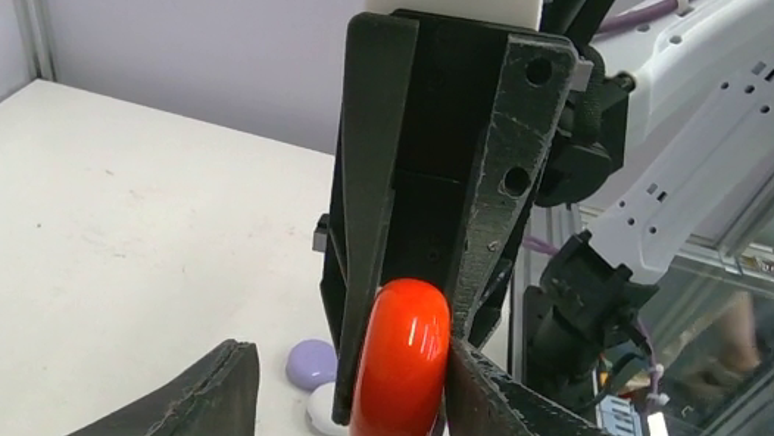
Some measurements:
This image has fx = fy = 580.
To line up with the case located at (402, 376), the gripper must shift right.
